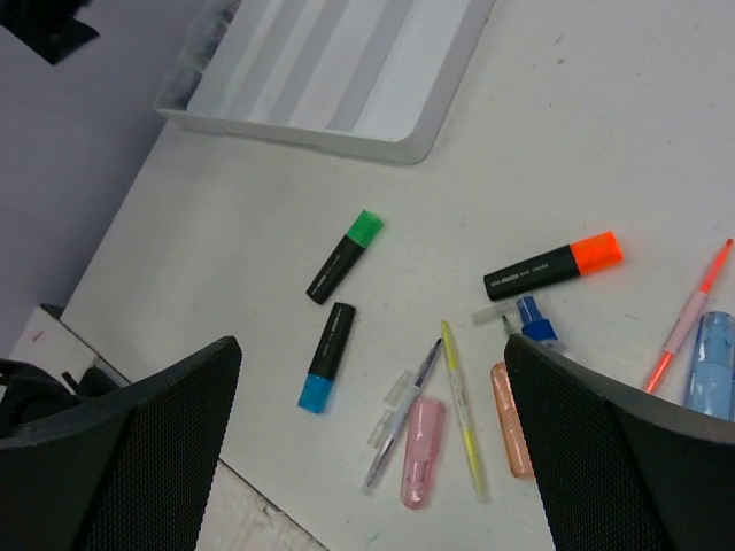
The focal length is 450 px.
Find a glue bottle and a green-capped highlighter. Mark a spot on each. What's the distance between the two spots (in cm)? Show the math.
Glue bottle: at (534, 324), depth ≈ 33.9 cm
Green-capped highlighter: at (339, 258), depth ≈ 45.1 cm
Gap across the image ≈ 16.5 cm
Depth gap = 45.1 - 33.9 = 11.2 cm
Total distance = sqrt(gap across the image^2 + depth gap^2) = sqrt(16.5^2 + 11.2^2) = 19.9 cm
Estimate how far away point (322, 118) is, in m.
0.540
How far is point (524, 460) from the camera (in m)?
0.322
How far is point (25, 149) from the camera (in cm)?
61.3
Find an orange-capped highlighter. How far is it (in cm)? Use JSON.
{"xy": [554, 264], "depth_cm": 35.4}
